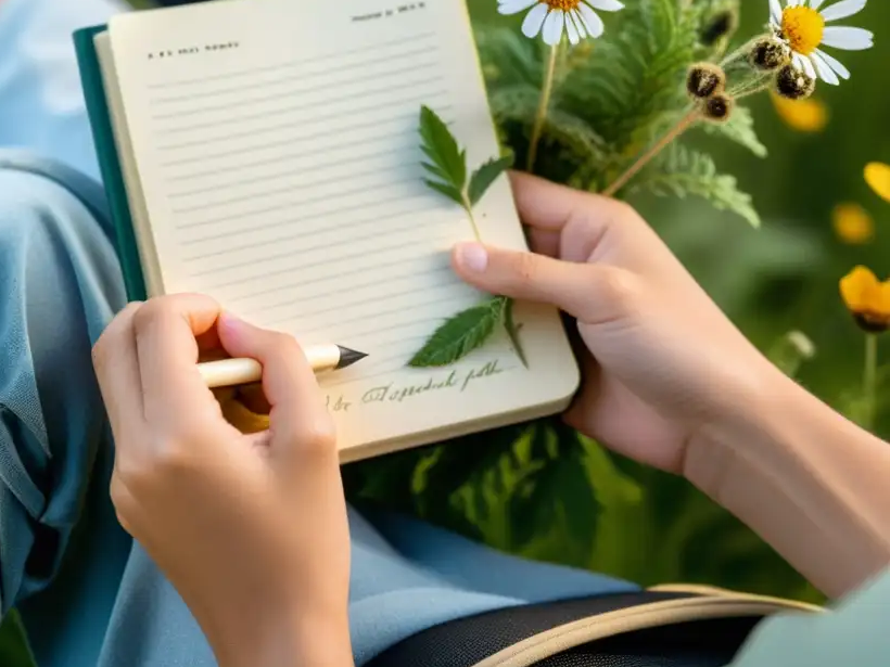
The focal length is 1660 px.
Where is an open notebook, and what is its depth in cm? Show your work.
Pixel: (321, 187)
Edge pixels: (169, 9), (512, 422)
Apparent size = √((512 - 169)² + (422 - 9)²) = 537 px
Real size ≈ 20.4 cm
Depth = focal length × real size / apparent size = 1660 × 20.4 / 537 = 63.1 cm
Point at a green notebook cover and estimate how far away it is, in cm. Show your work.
Pixel: (110, 161)
Edge pixels: (84, 29), (139, 300)
Apparent size = √((139 - 84)² + (300 - 29)²) = 277 px
Real size ≈ 10.3 cm
Depth = focal length × real size / apparent size = 1660 × 10.3 / 277 = 61.7 cm
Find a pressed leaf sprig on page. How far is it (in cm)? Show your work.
Pixel: (467, 197)
Edge pixels: (437, 115), (469, 353)
Apparent size = √((469 - 437)² + (353 - 115)²) = 240 px
Real size ≈ 9.2 cm
Depth = focal length × real size / apparent size = 1660 × 9.2 / 240 = 63.6 cm
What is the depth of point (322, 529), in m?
0.544
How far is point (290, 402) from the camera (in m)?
0.549
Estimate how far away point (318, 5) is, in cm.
64.7
